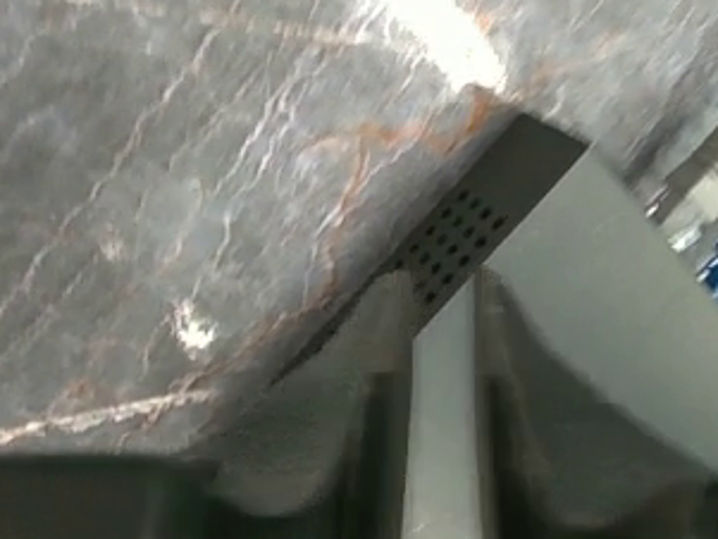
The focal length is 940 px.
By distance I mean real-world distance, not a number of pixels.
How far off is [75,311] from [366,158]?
6.3 cm

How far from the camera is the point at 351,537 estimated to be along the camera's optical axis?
67mm

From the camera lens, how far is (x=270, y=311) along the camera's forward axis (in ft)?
0.652

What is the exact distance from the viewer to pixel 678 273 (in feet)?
0.671

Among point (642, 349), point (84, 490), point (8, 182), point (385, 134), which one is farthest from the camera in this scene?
point (642, 349)

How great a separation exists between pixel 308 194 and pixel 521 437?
111 millimetres

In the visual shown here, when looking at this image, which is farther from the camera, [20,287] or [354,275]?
[354,275]

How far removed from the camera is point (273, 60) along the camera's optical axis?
17.5 cm

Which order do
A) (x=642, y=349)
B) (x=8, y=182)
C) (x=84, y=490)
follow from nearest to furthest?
(x=84, y=490)
(x=8, y=182)
(x=642, y=349)

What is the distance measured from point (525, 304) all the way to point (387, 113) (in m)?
0.048

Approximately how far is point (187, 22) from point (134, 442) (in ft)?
0.285

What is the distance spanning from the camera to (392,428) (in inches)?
3.88

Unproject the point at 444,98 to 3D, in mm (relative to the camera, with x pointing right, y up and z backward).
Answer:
(18, 36, -192)

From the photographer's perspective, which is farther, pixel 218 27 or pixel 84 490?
pixel 218 27

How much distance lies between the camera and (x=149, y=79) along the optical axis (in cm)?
16.8

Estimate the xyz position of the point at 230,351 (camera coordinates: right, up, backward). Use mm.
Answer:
(-26, -16, -199)

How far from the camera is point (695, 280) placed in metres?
0.208

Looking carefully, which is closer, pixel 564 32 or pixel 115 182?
pixel 115 182

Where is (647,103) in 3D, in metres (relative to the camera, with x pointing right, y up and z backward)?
(0.068, 0.039, -0.214)

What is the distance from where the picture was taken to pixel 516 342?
11.3 cm

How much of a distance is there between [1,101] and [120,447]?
0.077 metres

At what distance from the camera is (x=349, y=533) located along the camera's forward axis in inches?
2.59

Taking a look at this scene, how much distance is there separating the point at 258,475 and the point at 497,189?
0.127 metres
